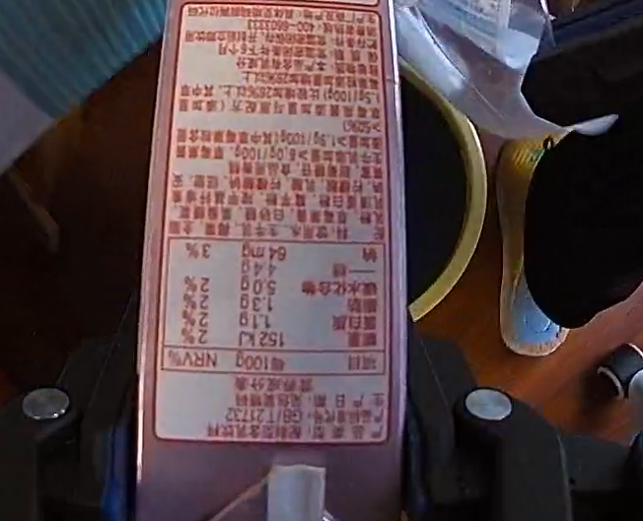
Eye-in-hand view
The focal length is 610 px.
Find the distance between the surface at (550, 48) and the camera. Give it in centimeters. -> 12.7 cm
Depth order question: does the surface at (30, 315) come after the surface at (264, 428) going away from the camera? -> yes
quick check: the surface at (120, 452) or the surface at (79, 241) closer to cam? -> the surface at (120, 452)
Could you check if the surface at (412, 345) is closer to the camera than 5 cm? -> no
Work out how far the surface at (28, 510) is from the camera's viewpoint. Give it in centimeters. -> 6.2 cm
